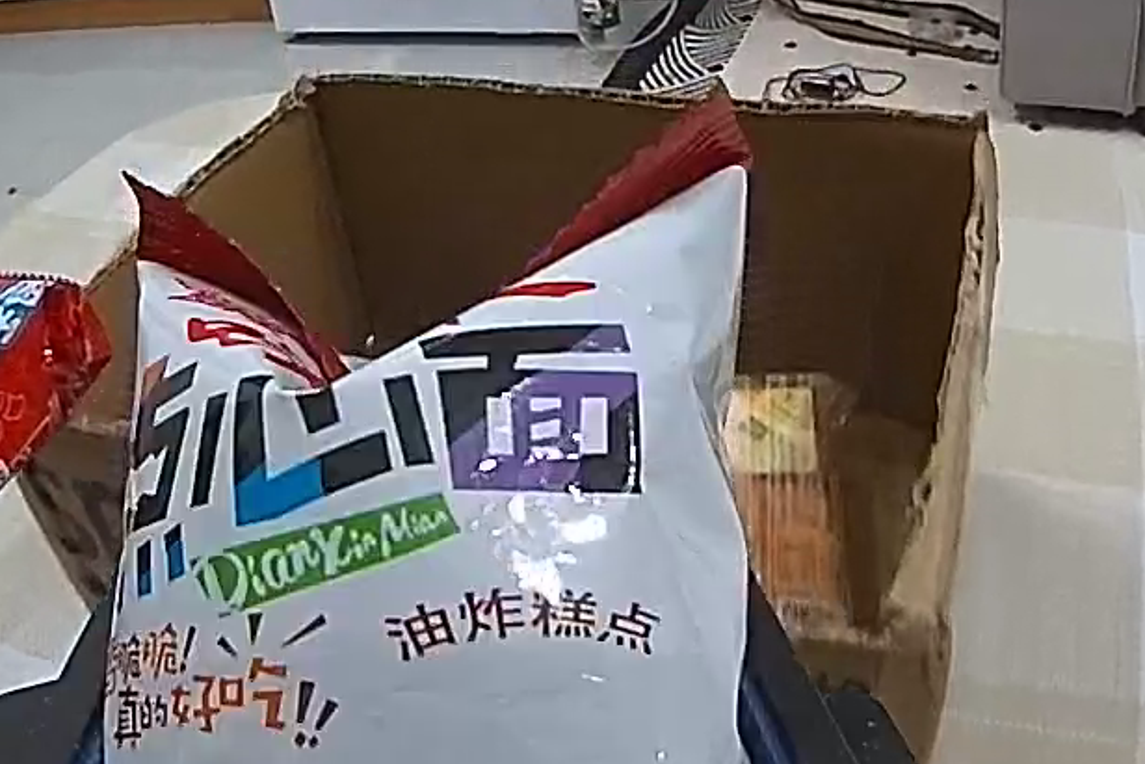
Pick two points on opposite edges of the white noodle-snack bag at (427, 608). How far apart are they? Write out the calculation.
Physical size ≈ 5.2 cm
Edges: (114, 628), (745, 588)
Size in pixels = √((745 - 114)² + (628 - 588)²) = 632 px
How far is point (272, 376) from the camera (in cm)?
9.9
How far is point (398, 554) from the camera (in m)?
0.08
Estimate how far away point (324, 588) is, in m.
0.08
